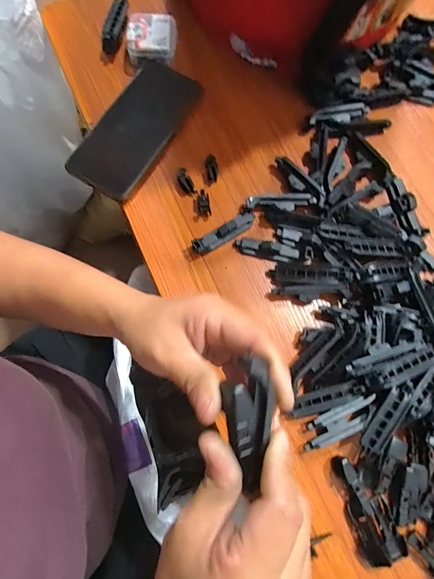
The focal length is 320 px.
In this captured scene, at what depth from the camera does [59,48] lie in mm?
391

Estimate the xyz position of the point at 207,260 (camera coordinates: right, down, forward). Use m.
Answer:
(-0.012, -0.027, 0.337)

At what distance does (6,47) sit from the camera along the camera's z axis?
364mm

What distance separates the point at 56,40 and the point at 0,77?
0.08 meters

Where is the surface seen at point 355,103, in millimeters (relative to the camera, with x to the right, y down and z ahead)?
(153, -206, 405)

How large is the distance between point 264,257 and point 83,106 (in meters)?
0.30

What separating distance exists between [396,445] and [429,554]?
0.09 metres

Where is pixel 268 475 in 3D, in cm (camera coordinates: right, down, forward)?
(2.4, 8.8, 14.6)

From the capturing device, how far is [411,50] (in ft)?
1.42

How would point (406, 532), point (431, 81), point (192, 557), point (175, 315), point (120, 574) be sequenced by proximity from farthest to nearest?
point (431, 81) > point (120, 574) > point (406, 532) > point (175, 315) > point (192, 557)

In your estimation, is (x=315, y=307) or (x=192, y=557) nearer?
(x=192, y=557)

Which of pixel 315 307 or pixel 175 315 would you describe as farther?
pixel 315 307

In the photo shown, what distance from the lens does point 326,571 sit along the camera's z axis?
25.8 centimetres

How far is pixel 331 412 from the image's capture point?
29.1 cm

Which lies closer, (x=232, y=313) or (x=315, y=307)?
(x=232, y=313)

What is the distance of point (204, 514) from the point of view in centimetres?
14.9

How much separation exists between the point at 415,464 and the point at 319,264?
0.20 m

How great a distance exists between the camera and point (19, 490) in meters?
0.17

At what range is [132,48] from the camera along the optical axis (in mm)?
396

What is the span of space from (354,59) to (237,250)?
10.78 inches

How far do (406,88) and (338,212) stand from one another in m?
0.20

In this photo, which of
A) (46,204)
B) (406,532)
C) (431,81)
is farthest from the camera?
(46,204)

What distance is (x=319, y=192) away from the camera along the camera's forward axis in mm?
362
